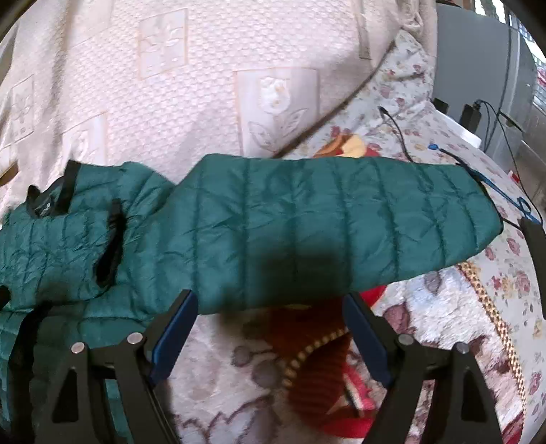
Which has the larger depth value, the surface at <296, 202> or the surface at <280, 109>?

The surface at <280, 109>.

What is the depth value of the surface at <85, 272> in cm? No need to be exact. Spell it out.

Twenty centimetres.

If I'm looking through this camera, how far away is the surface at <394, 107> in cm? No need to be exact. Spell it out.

Thirty-six centimetres.

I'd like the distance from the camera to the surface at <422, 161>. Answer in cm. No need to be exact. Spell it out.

Twenty-eight centimetres.

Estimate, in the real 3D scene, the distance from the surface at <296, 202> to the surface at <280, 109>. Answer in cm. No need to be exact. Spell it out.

Fourteen centimetres.

